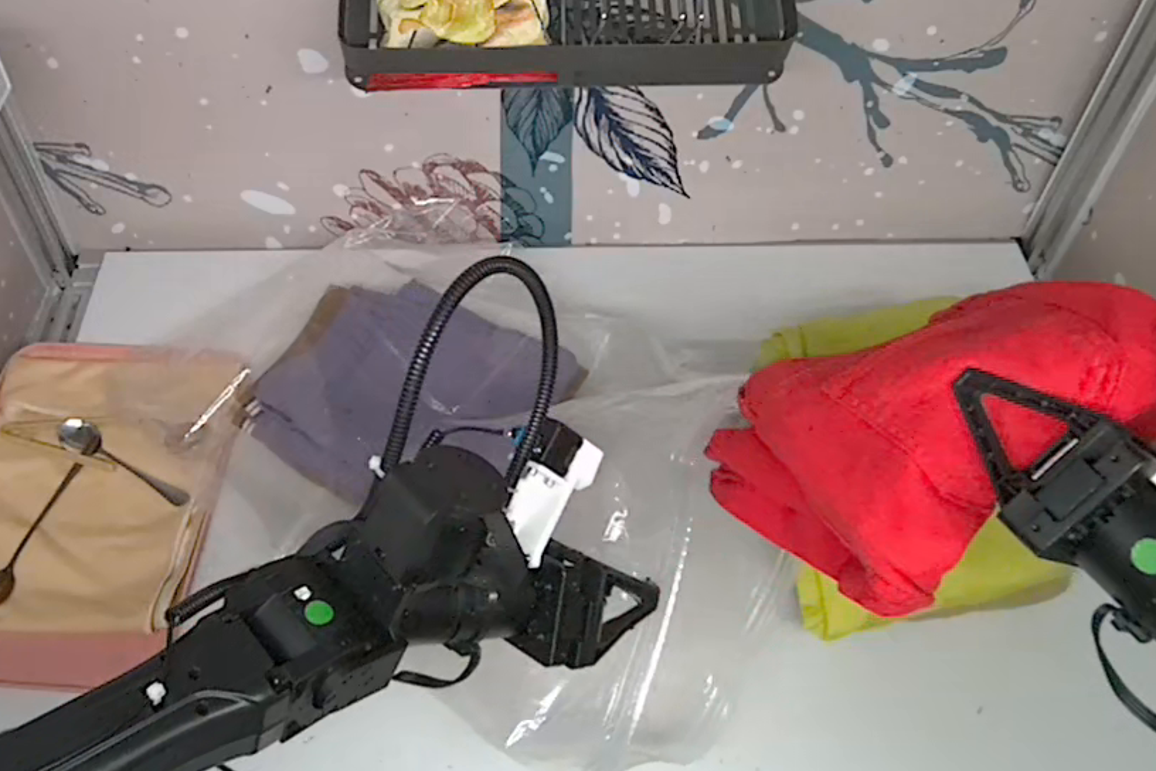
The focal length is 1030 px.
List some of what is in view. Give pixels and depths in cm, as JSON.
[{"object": "pink tray with beige mat", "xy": [78, 486], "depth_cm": 102.7}]
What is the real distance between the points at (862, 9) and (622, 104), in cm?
26.5
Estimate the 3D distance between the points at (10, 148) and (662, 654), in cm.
88.4
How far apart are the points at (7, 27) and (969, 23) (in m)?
1.003
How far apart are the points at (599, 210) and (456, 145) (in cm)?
19.1
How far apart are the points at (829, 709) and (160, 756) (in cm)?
61.0
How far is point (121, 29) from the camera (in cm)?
106.2
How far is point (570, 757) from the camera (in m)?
0.708
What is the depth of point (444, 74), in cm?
92.1
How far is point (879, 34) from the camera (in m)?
1.093
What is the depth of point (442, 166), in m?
1.205
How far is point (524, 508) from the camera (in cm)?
66.2
